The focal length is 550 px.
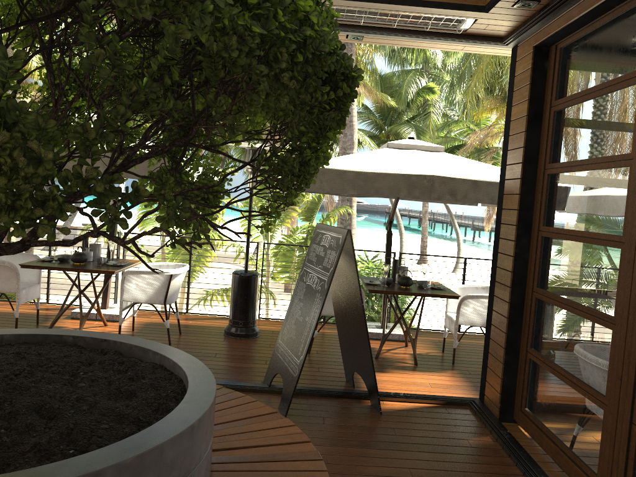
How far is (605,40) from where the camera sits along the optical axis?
10.9 feet

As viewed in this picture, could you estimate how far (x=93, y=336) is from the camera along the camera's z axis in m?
2.67

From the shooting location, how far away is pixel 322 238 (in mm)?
4472

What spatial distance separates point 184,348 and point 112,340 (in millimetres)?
2972

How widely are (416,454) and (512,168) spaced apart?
7.35ft

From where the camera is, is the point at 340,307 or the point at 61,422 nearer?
the point at 61,422

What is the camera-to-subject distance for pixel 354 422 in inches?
158

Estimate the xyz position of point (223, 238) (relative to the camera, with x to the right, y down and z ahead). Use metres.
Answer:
(-1.82, 0.20, 10.61)

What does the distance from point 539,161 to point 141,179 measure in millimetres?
2842

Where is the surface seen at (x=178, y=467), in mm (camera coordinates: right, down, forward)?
(-432, 742, 1706)

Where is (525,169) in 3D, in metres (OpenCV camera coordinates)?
(1.55, -0.43, 4.11)

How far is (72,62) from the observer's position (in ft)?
9.70

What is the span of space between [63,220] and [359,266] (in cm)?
1079

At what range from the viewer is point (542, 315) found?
3.91 meters

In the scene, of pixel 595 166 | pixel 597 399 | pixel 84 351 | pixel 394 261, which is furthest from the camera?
pixel 394 261

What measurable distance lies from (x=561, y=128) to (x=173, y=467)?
335cm

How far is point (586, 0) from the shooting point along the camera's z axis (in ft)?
10.9

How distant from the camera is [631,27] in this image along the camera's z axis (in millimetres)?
3071

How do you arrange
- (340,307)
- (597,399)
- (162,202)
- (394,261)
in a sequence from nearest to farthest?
(162,202), (597,399), (340,307), (394,261)

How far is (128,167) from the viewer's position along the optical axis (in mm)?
1820

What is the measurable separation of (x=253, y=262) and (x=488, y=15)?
931 cm

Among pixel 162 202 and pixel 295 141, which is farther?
pixel 295 141

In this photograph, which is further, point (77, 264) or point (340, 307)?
point (77, 264)
